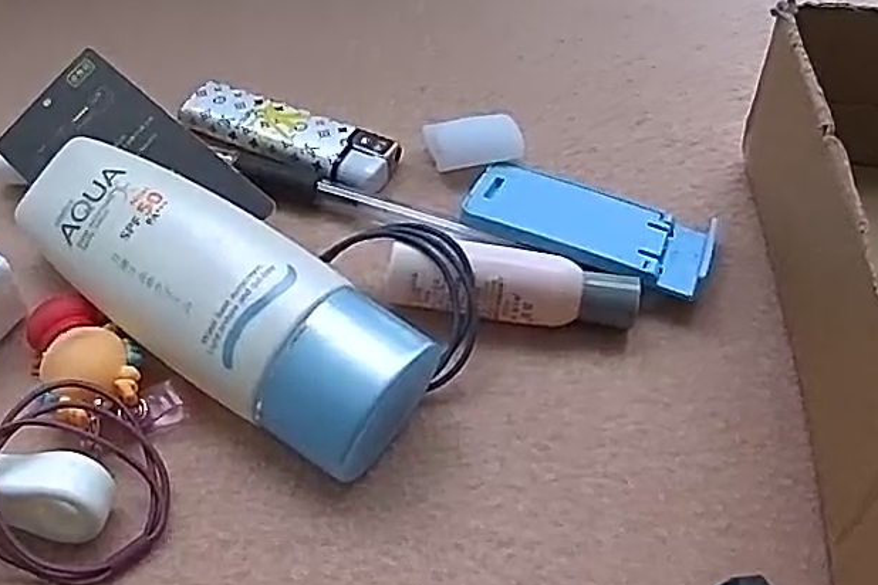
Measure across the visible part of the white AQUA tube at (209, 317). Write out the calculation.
Real span ~ 4.6 cm
Opposite edges: (173, 368), (272, 229)
Span in pixels = sqrt((272 - 173)**2 + (368 - 229)**2) = 171 px
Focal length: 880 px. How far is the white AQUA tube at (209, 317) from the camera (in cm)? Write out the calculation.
Depth = focal length * real span / span in pixels = 880 * 4.6 / 171 = 23.7 cm
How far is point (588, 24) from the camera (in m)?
0.33
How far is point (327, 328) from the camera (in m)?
0.22
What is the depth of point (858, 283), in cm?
17.8
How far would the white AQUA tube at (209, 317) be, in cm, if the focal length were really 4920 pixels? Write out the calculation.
Depth = focal length * real span / span in pixels = 4920 * 4.6 / 171 = 132.4 cm
